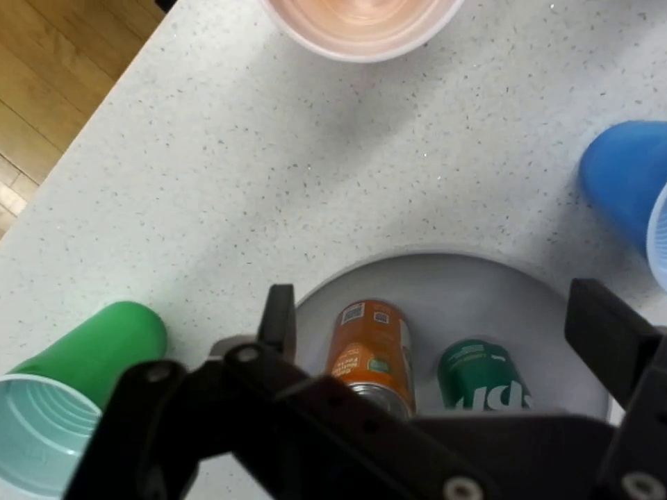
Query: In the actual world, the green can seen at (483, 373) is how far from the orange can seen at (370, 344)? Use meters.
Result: Roughly 0.085 meters
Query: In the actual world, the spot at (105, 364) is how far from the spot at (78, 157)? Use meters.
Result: Roughly 0.141 meters
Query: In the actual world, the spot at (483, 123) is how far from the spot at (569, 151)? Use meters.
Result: Roughly 0.058 meters
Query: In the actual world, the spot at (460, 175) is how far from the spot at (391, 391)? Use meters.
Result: Roughly 0.150 meters
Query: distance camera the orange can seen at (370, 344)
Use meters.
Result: Roughly 0.310 meters
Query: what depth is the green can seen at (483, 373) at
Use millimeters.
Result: Roughly 336 millimeters
